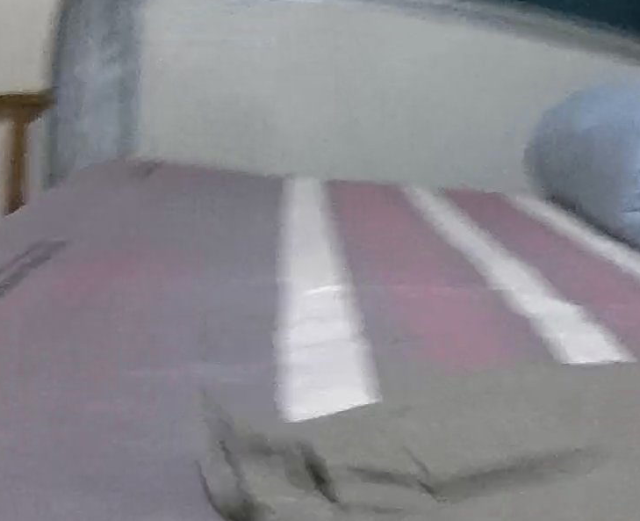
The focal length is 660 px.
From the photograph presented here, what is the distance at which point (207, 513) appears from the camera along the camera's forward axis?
0.892ft

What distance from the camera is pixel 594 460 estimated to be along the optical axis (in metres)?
0.309

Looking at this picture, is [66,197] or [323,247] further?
[66,197]

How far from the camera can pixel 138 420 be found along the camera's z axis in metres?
0.340

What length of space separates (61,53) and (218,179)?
0.640 meters

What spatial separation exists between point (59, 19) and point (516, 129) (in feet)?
3.914

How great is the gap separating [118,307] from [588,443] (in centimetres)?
35.3

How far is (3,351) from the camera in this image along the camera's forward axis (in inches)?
15.66

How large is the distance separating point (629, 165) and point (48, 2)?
135.0 centimetres

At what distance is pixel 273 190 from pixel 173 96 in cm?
67.9

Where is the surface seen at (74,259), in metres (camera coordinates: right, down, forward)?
(-0.234, -0.009, 0.594)

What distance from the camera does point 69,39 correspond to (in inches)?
54.92

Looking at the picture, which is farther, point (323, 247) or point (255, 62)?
point (255, 62)

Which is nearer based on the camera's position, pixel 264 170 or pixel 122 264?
pixel 122 264

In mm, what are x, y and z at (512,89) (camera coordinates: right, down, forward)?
(495, -475, 1667)

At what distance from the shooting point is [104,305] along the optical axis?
49.5 centimetres

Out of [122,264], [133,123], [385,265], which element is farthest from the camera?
[133,123]

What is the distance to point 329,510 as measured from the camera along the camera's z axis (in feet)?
0.859

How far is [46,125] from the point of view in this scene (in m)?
1.448

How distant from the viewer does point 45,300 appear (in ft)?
1.619

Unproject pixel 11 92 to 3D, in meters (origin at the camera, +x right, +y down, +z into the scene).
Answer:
(-0.773, -0.450, 1.482)

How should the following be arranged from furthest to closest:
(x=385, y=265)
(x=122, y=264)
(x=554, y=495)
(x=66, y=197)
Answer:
(x=66, y=197) > (x=385, y=265) > (x=122, y=264) > (x=554, y=495)

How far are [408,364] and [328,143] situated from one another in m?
1.258
